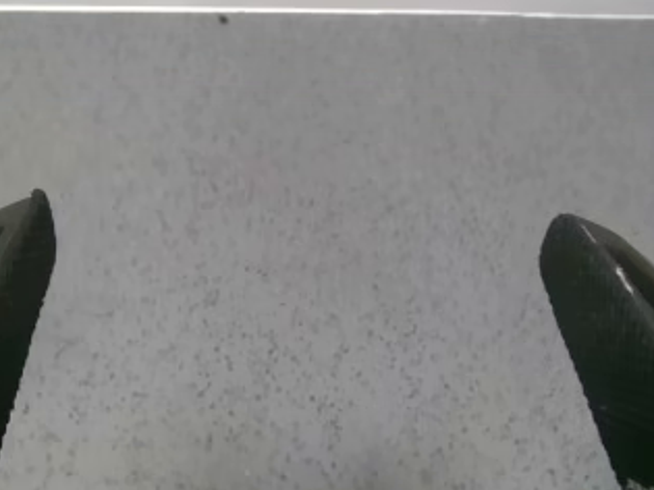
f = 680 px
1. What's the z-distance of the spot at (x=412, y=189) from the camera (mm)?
503
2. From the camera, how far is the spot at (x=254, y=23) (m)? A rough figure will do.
0.66
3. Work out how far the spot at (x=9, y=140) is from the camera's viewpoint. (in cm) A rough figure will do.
49
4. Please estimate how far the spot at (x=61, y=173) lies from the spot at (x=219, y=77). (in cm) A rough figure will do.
17
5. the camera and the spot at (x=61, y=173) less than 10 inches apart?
no
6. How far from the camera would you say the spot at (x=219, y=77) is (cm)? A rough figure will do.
58
